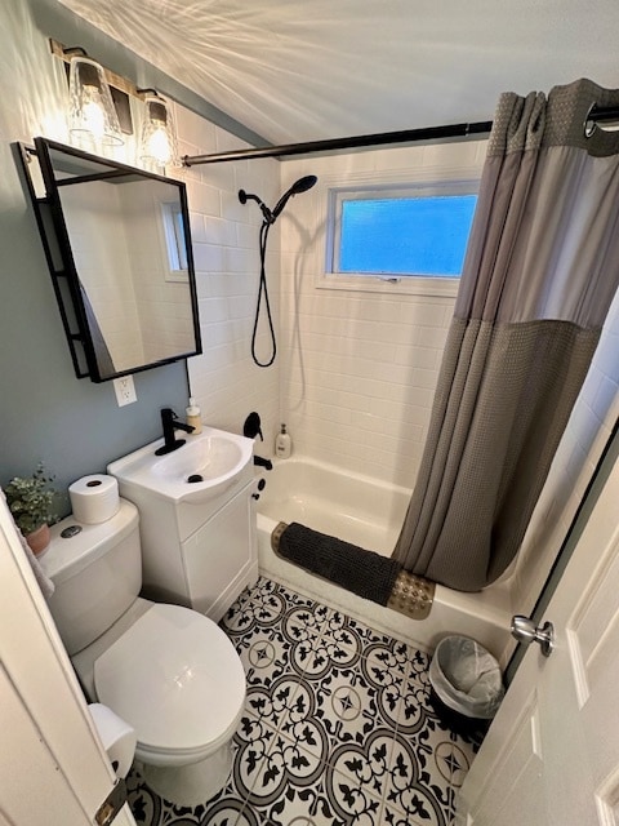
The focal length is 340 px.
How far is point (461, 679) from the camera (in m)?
1.320
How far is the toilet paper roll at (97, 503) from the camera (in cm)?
111.8
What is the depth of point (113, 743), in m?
0.739
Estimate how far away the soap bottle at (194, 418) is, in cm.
151.6
